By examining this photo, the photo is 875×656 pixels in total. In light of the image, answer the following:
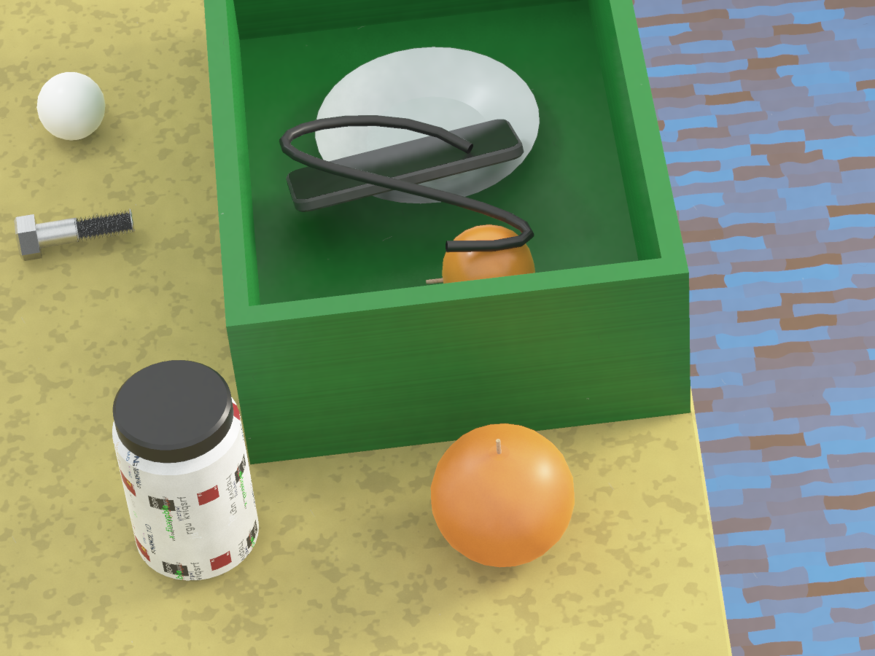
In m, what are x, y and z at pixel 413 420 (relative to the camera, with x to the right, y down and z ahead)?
(-0.014, 0.054, 1.810)

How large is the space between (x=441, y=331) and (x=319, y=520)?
0.14 meters

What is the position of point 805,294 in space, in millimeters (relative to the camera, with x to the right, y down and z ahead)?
(341, -31, 2888)

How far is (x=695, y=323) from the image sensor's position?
2.87m

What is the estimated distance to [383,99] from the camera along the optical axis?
2.01 meters

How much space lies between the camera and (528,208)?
1.95m

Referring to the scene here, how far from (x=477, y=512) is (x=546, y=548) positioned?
1.96 inches

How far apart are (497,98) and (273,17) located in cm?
16.8

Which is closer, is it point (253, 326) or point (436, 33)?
point (253, 326)

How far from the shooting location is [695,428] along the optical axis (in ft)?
5.98

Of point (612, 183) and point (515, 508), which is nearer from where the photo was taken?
point (515, 508)

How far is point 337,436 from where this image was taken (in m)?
1.81

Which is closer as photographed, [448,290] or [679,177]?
[448,290]

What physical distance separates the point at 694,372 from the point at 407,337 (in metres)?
1.10

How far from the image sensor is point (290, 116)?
2.02 meters

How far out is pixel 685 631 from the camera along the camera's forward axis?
1722 mm

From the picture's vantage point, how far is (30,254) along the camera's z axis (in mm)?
1937
